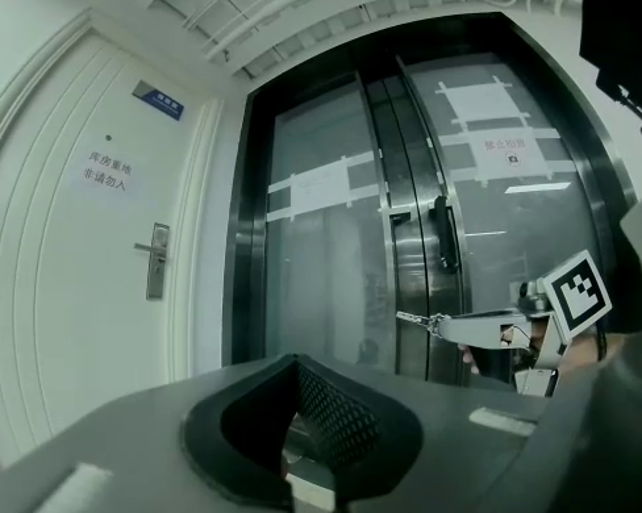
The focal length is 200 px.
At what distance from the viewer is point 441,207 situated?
61.9cm

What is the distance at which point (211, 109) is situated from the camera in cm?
93.6

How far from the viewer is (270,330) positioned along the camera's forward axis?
957mm

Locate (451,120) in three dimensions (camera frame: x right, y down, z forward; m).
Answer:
(0.599, -0.602, 0.714)

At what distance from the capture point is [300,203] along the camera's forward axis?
100.7 cm

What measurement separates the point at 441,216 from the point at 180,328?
3.647 ft

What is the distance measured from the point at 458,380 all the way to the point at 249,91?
7.149 ft

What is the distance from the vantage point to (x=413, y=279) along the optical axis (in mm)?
699

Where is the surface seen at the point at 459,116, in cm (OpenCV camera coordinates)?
(63.9, -62.2, 70.0)

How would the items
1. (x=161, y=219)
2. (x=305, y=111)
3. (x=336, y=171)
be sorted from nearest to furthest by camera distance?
(x=161, y=219), (x=336, y=171), (x=305, y=111)

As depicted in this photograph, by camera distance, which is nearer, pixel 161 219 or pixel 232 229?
pixel 161 219

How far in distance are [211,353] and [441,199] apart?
1.201 metres

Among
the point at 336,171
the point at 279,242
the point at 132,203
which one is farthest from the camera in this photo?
the point at 279,242

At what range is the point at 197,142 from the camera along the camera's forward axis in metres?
0.870

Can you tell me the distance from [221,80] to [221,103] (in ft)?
0.798

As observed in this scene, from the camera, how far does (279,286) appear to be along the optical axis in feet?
3.209

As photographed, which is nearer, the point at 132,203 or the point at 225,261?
the point at 132,203

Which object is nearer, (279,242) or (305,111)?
(279,242)

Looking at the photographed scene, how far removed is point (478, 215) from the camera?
62.9 cm

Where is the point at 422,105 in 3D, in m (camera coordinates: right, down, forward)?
(0.481, -0.681, 0.740)

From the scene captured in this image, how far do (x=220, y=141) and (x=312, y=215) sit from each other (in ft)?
2.452

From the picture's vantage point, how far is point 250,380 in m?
0.072

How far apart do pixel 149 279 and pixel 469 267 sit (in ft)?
3.925
